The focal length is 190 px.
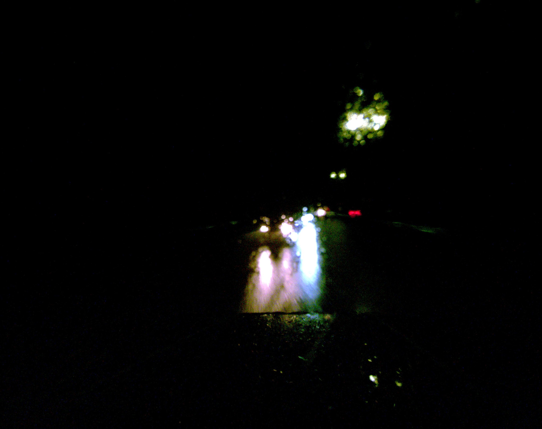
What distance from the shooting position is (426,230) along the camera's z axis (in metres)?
7.83

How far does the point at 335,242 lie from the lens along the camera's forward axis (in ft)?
31.3

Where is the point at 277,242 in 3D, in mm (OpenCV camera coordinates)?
(280, 1361, 9974)

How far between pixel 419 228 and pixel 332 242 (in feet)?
12.1

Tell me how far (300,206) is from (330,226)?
4714cm

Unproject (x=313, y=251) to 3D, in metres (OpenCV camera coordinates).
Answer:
(1.70, 1.42, 7.74)

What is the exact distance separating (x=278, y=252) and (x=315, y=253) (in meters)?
2.84

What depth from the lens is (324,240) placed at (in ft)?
33.7

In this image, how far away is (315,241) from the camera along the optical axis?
33.3 ft

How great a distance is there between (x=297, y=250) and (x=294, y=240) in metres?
2.74

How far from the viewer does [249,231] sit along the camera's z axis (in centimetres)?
1731

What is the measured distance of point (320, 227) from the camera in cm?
1842

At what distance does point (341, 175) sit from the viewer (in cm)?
4698

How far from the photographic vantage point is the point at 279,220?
32.7ft

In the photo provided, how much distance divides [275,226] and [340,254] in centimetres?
394

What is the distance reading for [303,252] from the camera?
7.61 metres

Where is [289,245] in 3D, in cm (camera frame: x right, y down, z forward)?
(84, 143, 935)

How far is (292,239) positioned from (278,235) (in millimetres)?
1027
